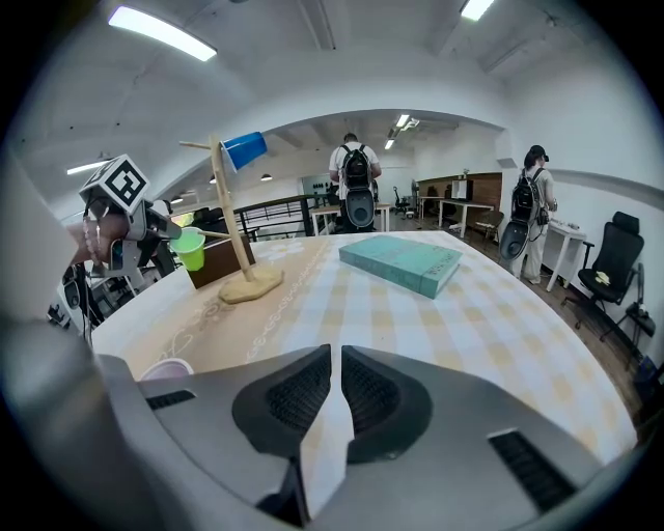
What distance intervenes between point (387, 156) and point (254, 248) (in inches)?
226.61

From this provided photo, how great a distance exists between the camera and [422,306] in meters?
0.223

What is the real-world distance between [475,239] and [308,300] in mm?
3711

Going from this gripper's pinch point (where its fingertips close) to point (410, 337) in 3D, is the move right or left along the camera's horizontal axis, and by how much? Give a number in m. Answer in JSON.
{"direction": "right", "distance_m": 0.099}

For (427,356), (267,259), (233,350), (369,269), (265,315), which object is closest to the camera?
(427,356)

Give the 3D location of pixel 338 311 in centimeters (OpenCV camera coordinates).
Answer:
(0.3, 6.6, 24.0)

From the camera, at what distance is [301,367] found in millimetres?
75

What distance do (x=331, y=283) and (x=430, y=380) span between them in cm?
26.8

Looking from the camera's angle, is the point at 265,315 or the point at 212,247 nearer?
the point at 265,315

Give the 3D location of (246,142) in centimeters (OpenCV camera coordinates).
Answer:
(-17.1, -24.1, 22.5)

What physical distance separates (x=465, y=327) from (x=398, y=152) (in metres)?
6.144

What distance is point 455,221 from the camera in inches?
129.62

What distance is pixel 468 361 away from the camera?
0.128 metres

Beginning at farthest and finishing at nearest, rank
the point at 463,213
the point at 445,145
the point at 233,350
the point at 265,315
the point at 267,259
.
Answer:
the point at 445,145
the point at 463,213
the point at 267,259
the point at 265,315
the point at 233,350

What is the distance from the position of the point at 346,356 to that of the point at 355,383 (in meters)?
0.018

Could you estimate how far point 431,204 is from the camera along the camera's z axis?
4.315m

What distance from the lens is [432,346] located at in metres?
0.159

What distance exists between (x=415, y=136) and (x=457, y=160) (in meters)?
1.732

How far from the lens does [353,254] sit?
1.191ft

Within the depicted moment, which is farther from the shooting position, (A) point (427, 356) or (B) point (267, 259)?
(B) point (267, 259)

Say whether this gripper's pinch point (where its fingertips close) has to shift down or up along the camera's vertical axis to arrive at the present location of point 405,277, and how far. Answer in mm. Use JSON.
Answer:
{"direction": "up", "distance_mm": 39}

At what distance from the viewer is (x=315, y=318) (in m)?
0.230

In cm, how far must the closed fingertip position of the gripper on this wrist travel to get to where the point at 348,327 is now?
10.9

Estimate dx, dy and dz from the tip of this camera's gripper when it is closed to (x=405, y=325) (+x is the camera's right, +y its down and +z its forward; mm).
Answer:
(100, 23, 90)

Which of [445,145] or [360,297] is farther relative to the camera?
[445,145]

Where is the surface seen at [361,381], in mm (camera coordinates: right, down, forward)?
(15, 65, 80)

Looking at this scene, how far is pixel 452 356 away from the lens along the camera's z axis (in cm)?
14.0
